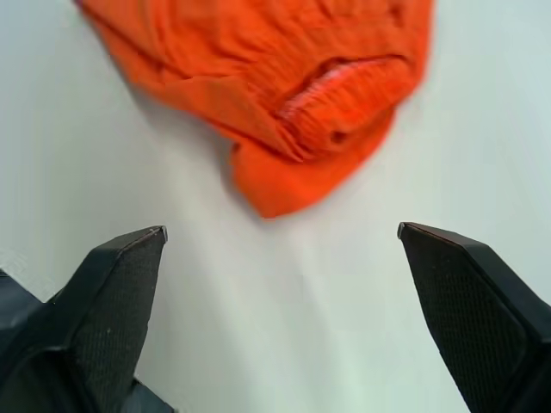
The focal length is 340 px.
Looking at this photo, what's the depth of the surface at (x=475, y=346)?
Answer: 68 mm
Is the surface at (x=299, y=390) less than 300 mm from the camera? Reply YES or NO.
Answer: YES
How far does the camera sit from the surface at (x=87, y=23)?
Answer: 216 mm
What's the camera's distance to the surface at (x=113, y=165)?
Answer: 192 mm
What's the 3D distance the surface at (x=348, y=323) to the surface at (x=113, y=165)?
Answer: 158 mm
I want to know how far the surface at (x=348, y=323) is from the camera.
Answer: 182 mm
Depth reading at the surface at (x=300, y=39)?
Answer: 192 mm
